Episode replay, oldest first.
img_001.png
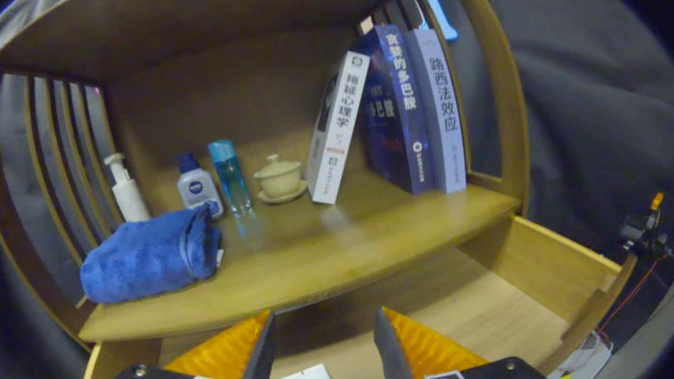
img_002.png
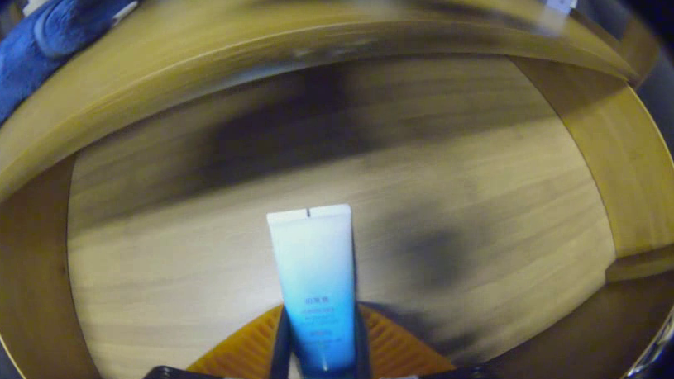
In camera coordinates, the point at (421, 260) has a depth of 151 millimetres.
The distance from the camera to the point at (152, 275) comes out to 154 millimetres.
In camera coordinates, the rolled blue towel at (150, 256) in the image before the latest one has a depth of 216 millimetres.
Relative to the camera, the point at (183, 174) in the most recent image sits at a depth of 182 millimetres.
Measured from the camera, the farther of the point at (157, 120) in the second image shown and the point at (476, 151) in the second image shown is the point at (157, 120) in the second image shown.
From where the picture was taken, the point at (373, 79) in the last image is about 207 millimetres away.
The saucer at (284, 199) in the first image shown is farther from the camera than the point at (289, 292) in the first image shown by 223 millimetres.
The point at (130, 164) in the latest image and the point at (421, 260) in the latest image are 252 millimetres apart.
